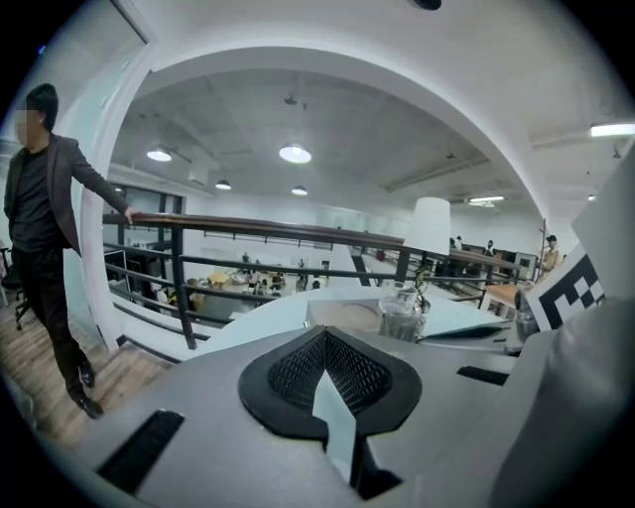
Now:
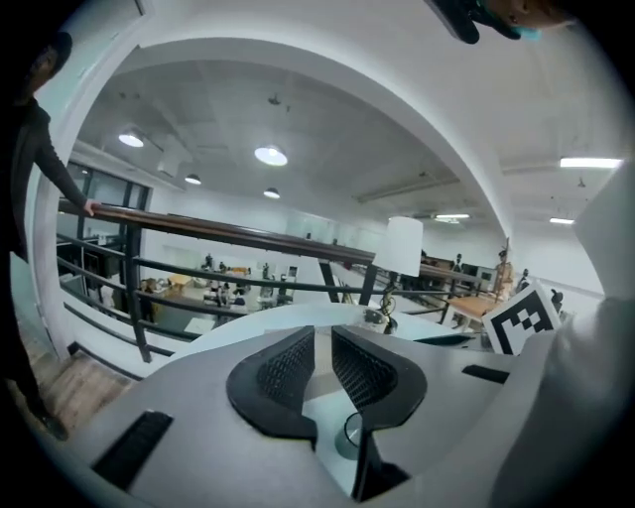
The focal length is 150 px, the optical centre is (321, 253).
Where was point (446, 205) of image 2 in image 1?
[479, 188]
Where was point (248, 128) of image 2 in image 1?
[269, 130]
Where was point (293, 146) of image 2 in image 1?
[315, 142]
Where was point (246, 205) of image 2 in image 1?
[276, 205]
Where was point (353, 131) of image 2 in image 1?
[373, 119]
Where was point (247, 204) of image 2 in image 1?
[277, 204]
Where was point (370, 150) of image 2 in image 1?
[393, 136]
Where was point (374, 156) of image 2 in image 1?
[398, 142]
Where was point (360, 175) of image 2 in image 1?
[386, 163]
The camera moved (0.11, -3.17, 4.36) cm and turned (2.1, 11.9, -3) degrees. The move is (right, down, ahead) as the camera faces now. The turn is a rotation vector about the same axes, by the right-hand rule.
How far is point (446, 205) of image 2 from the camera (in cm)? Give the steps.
Same point in image 1: (479, 188)
Lens distortion: too large to triangulate
Depth by eye: about 409.9 cm
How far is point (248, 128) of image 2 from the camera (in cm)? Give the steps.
Same point in image 1: (269, 130)
Lens distortion: too large to triangulate
Depth by eye: about 255.2 cm
